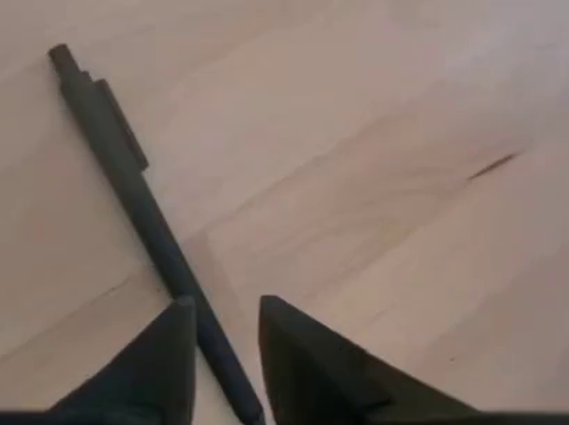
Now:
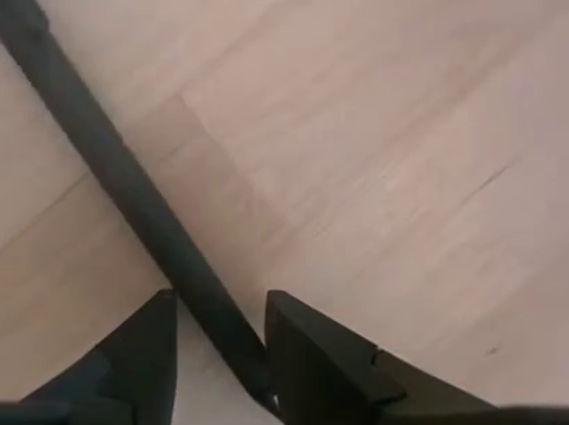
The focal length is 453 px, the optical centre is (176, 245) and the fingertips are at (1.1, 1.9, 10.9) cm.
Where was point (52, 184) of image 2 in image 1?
[110, 277]
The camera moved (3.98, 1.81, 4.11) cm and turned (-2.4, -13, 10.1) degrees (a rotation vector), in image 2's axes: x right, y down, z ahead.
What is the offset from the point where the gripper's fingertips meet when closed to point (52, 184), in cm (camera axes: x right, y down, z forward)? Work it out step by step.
In image 1: (110, 277)
Lens distortion: small
Without the rotation = (110, 277) rotated by (2.4, 13, -10.1) degrees = (218, 260)
Parallax in x = 218 - 52 = 166 px
Pixels from centre = 218 - 176 = 42 px
Depth = (focal length * move right - pixels from centre * move ahead) / parallax = (453 * 3.98 - 42 * 4.11) / 166 = (1802.94 - 172.62) / 166 = 1630.32 / 166 = 9.8 cm
Right of the camera = (x - centre x) * depth / focal length = (52 - 176) * 9.8 / 453 = -2.7 cm
Down from the camera = (y - centre y) * depth / focal length = (184 - 245) * 9.8 / 453 = -1.3 cm
From the fingertips = (right, down, depth) - fingertips = (-2.7, -1.3, 9.8) - (1.1, 1.9, 10.9) = (-3.8, -3.2, -1.1) cm
If I closed now, would that point be between the fingertips? no
